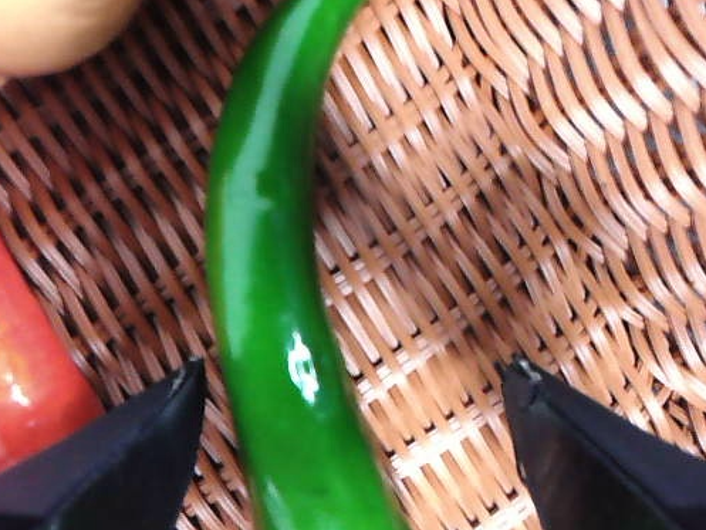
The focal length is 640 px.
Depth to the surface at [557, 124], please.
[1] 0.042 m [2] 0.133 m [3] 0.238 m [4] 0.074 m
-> 2
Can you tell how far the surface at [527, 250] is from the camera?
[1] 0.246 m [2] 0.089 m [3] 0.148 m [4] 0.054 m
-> 3
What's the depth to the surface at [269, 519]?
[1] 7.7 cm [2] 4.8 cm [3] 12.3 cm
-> 3
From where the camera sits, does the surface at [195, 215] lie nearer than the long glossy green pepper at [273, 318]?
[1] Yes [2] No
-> 2
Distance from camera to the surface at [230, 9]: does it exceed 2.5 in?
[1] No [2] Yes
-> 2
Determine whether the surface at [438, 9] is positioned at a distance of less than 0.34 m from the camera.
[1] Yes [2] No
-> 1
